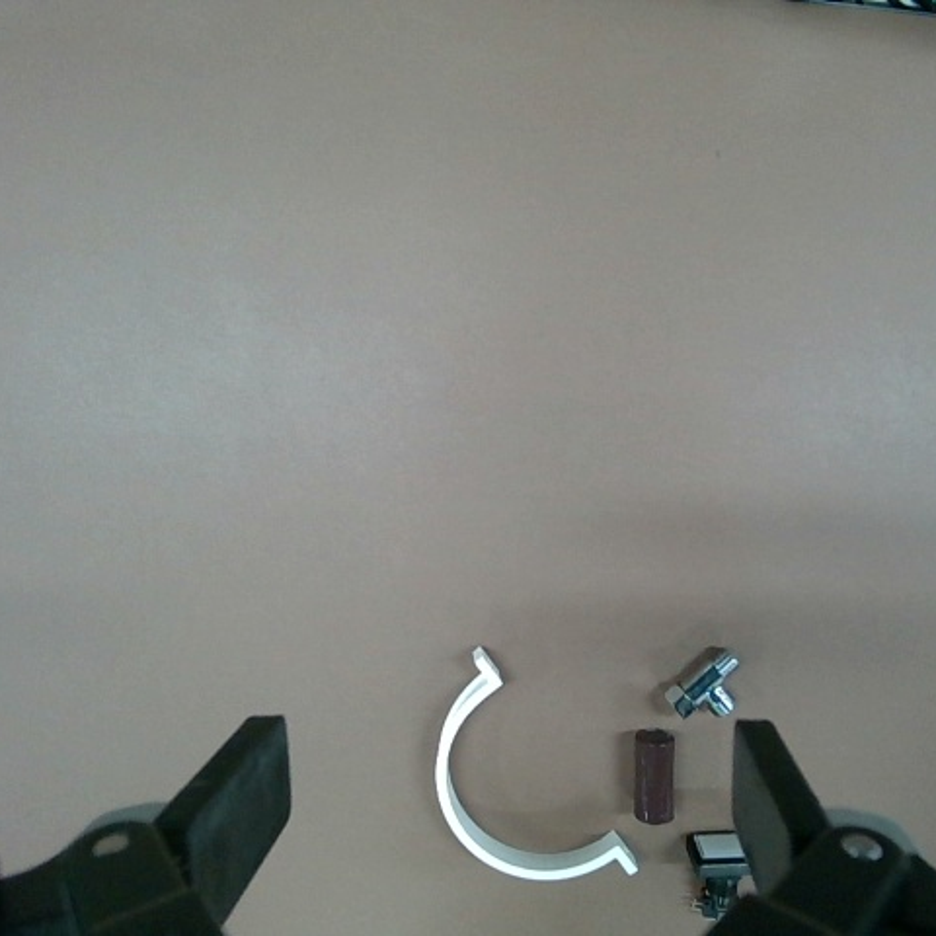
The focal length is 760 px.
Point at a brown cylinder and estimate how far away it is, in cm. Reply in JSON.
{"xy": [654, 745], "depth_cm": 54.5}
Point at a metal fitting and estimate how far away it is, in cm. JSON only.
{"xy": [697, 691], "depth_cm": 55.1}
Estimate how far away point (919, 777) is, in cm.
59.0
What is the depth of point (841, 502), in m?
0.57
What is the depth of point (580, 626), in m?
0.56
